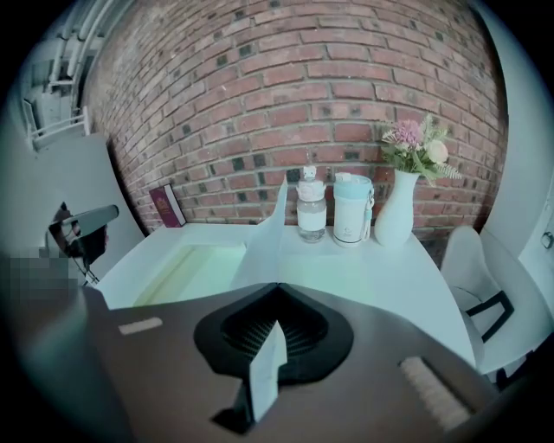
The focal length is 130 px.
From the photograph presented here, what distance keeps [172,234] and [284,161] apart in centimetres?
61.3

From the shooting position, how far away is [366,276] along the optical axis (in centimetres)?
24.7

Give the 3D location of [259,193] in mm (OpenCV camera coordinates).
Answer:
(-71, -89, 443)

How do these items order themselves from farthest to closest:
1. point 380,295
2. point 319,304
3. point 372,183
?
point 372,183 > point 380,295 > point 319,304

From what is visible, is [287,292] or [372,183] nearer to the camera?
[287,292]

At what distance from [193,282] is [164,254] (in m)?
0.245

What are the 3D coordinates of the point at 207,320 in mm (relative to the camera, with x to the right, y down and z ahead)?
(-36, 50, 50)

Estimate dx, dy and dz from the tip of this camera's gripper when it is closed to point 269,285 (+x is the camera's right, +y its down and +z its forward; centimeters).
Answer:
(-0.1, 0.2, -0.7)

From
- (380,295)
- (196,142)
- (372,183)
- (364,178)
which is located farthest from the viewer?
(196,142)

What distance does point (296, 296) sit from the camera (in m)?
0.083

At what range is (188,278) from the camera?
0.309 metres

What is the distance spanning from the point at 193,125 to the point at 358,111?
518 mm

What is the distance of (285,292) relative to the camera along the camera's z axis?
9.2cm

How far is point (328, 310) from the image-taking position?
64 millimetres

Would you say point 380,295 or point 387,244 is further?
point 387,244

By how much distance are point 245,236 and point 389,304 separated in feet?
1.450

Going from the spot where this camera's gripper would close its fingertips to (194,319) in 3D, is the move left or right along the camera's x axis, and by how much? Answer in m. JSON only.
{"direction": "left", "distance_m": 0.035}

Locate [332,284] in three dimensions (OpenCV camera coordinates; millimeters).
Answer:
(113, 140, 252)

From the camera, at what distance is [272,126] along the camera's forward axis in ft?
1.056

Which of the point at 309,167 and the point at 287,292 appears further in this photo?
the point at 309,167

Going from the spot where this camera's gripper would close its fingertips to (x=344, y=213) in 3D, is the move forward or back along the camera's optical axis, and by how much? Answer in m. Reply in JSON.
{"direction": "forward", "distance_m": 0.175}

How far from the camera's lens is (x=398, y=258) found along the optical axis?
25.9 cm

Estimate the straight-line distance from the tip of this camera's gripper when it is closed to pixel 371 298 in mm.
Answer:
238

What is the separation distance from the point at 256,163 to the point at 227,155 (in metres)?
0.107

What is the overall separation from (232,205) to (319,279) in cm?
40.1

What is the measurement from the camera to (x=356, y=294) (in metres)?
0.221

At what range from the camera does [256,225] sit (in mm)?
500
